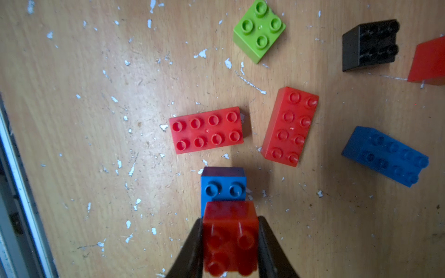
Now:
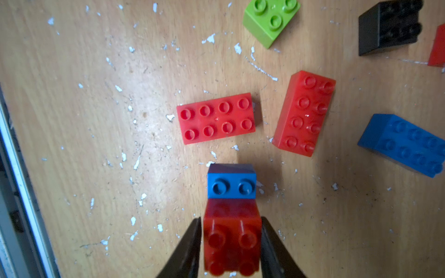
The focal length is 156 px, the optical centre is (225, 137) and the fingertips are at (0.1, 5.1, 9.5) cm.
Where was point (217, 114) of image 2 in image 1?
[207, 126]
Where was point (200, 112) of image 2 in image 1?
[190, 125]
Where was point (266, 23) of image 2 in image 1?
[253, 42]
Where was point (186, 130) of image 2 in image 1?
[178, 141]
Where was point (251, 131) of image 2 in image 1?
[239, 143]
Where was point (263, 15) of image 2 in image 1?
[251, 35]
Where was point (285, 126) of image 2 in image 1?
[271, 138]
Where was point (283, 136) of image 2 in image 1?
[269, 147]
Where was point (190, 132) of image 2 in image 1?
[181, 143]
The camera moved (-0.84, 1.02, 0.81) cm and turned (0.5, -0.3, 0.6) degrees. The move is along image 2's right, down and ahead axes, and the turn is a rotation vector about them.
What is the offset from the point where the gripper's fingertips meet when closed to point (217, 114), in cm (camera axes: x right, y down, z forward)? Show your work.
Same point in image 1: (207, 126)
Lens distortion: small, but non-square pixels can throw off triangulation
Depth ≈ 13.0 cm
Right of the camera = (x - centre x) · depth / focal length = (217 - 225) · 13.0 / 156 = -0.7 cm
Down from the camera = (y - centre y) · depth / focal length = (114 - 137) · 13.0 / 156 = -1.9 cm
From the fingertips = (right, down, depth) - fingertips = (-0.7, -1.9, 13.0) - (0.1, 5.1, 9.5) = (-0.8, -7.0, 3.5) cm
Would closing now pinch that exact spot? no
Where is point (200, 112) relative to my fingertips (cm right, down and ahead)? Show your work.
Same point in image 1: (190, 125)
Lens distortion: small, but non-square pixels can throw off triangulation
Depth ≈ 12.6 cm
Right of the camera = (x - centre x) · depth / focal length = (200 - 225) · 12.6 / 156 = -2.0 cm
Down from the camera = (y - centre y) · depth / focal length = (112 - 137) · 12.6 / 156 = -2.0 cm
From the fingertips = (right, down, depth) - fingertips = (-2.0, -2.0, 12.6) - (0.1, 5.1, 9.5) = (-2.1, -7.1, 3.1) cm
Would closing now pinch that exact spot? no
